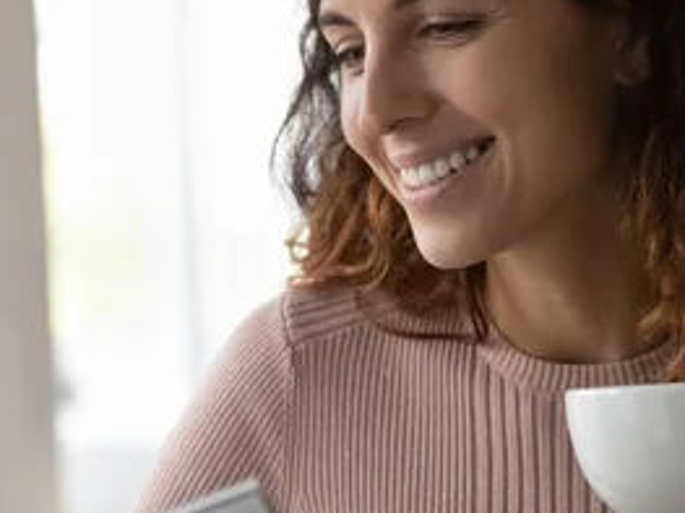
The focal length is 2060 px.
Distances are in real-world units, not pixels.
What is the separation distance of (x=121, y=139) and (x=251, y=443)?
13.9 ft

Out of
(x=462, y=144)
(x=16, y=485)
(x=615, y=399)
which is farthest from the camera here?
(x=16, y=485)

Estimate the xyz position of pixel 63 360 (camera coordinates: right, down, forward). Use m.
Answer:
(-0.74, 0.28, 5.59)

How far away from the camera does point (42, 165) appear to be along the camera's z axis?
415cm

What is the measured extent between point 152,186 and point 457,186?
4.56 m

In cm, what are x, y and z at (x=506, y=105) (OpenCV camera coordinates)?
(11, -10, 133)

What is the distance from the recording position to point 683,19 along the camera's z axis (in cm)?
137

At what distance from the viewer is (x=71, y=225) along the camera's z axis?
5538 mm

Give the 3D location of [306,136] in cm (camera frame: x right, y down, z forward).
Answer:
(-3, -10, 164)

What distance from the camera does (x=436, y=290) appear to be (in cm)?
150

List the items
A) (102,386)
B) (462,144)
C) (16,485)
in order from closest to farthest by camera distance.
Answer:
(462,144)
(16,485)
(102,386)

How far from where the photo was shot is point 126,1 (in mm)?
5627

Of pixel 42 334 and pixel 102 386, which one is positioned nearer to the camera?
pixel 42 334

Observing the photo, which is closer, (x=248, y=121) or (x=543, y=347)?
(x=543, y=347)

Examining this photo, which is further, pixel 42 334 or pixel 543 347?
pixel 42 334

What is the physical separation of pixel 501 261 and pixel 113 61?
4184mm

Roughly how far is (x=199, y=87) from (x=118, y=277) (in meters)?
0.63

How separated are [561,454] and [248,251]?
481cm

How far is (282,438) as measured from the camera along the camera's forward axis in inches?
58.0

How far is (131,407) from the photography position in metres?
5.80

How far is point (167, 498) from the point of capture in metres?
1.44

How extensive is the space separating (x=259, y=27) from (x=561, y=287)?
4.85m

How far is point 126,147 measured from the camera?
567 centimetres
